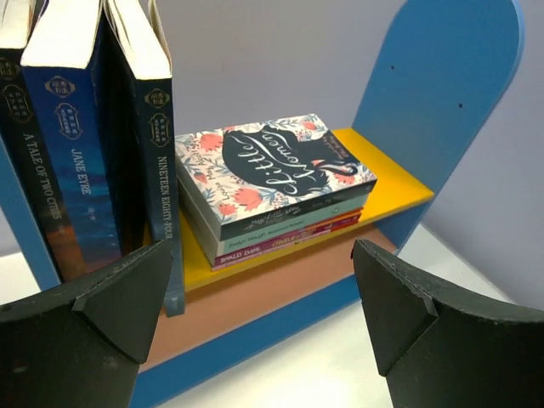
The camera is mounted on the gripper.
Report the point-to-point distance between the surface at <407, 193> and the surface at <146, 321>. 44.9 cm
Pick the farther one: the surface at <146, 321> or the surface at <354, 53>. the surface at <354, 53>
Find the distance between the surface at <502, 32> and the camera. 37.9 cm
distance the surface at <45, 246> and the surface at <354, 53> 71.3 cm
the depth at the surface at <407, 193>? 49.2 cm
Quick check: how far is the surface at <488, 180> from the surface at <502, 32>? 47.3 cm
